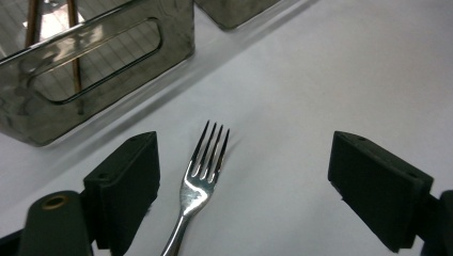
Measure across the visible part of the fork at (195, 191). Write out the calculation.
True span ≈ 2.2 cm
Opposite edges: (181, 186), (210, 197)
Span in pixels = √((210 - 181)² + (197 - 186)²) = 31 px
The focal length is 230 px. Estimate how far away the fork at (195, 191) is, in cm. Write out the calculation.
Depth = focal length · true span / span in pixels = 230 · 2.2 / 31 = 16.3 cm
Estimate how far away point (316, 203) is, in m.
0.17
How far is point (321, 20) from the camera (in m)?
0.24
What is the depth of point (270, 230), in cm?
16.1
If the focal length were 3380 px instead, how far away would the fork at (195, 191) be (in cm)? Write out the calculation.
Depth = focal length · true span / span in pixels = 3380 · 2.2 / 31 = 239.9 cm
